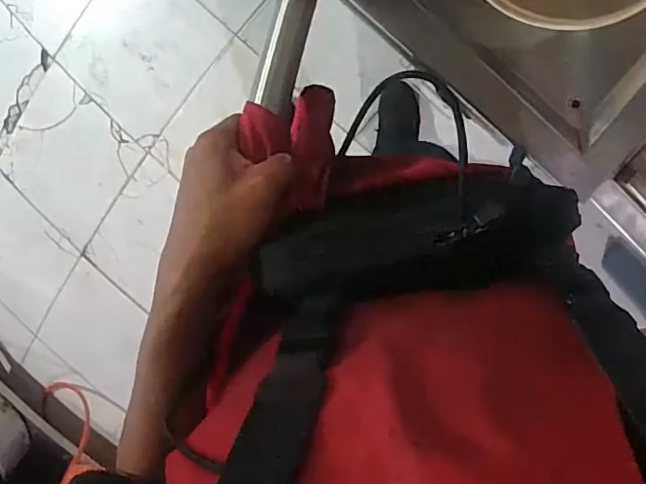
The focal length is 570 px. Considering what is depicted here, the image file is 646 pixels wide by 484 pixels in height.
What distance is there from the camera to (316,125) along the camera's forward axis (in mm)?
446

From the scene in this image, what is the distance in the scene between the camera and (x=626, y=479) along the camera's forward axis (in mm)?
204

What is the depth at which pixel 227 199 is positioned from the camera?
36.7cm

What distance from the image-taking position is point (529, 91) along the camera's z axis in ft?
1.81

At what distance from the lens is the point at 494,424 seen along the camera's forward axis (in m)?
0.23

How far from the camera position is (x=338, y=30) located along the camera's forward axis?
1335mm

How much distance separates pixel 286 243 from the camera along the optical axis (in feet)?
1.25

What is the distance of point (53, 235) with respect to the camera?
1.65 metres
